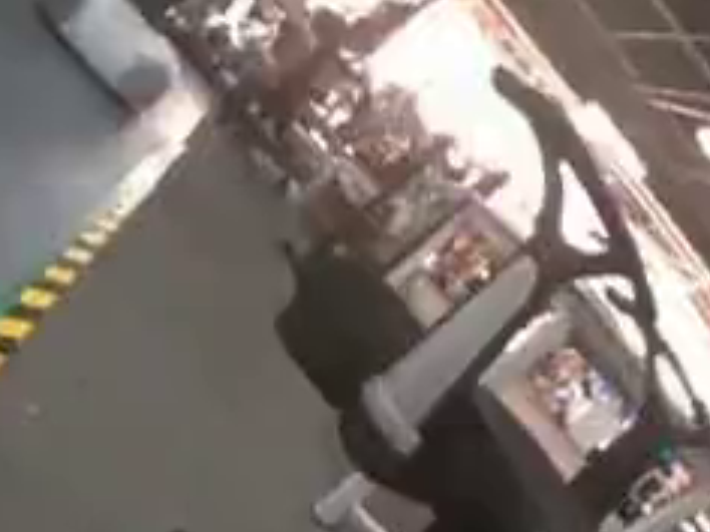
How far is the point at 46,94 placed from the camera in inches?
101.14

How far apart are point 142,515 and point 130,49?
2.113 metres

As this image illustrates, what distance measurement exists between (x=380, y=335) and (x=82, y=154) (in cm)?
182.7

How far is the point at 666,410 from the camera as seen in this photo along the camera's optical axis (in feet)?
3.682

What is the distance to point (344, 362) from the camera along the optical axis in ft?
2.806

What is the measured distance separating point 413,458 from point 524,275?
169mm

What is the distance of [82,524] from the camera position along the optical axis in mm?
1235

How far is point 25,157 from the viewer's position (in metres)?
2.061

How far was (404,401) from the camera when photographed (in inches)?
30.75

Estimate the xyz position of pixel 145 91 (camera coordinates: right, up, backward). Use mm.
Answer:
(-709, 580, -3278)

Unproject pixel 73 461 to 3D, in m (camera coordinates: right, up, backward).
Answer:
(-0.395, -0.273, -1.327)

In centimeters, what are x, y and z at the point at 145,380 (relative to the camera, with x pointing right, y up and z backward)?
(-39.2, -21.3, -178.9)

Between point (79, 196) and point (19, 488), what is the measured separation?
1.159 metres

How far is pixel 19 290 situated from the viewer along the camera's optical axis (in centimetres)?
156.2

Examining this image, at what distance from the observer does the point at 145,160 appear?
3.069 meters

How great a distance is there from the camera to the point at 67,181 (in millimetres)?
2197
